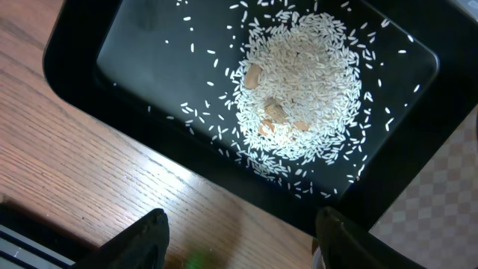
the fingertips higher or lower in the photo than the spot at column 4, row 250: Higher.
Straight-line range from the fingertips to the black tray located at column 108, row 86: 170 millimeters.
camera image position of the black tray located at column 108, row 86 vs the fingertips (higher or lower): Higher.
